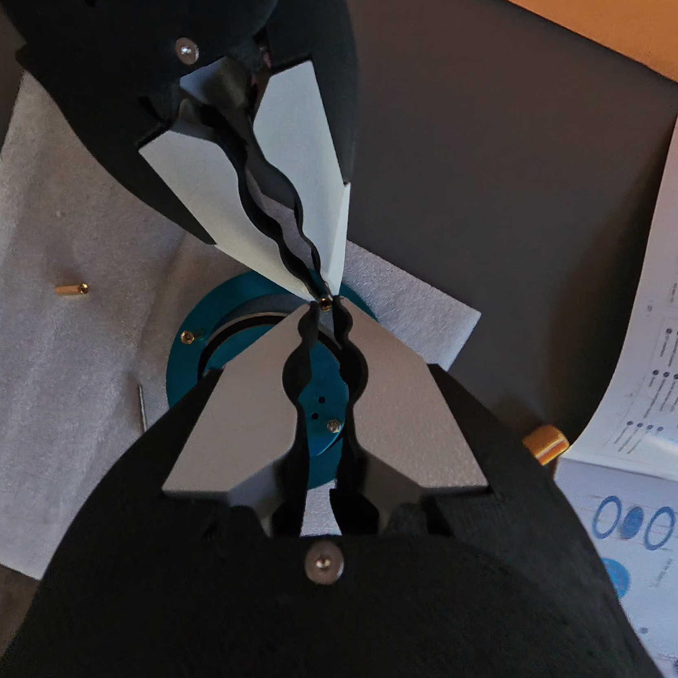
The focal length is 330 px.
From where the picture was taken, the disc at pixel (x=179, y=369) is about 17.4 cm away.
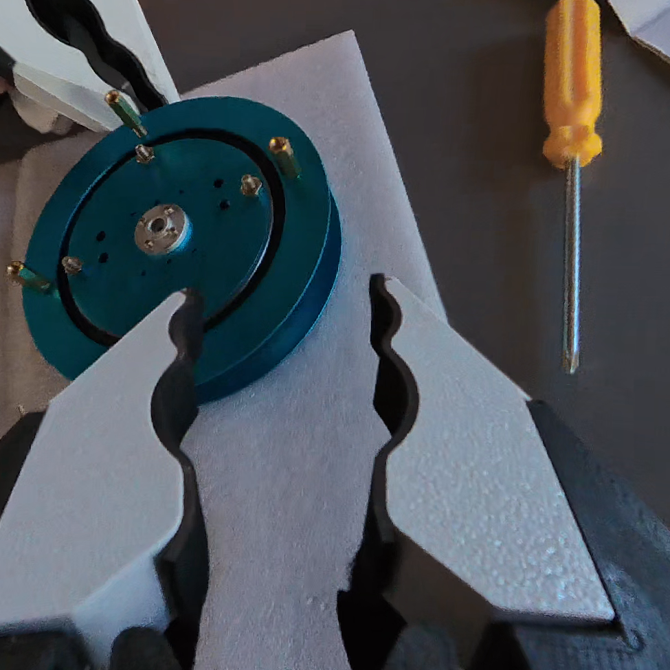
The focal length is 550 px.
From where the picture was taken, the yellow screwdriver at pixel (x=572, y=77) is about 19.7 cm away.
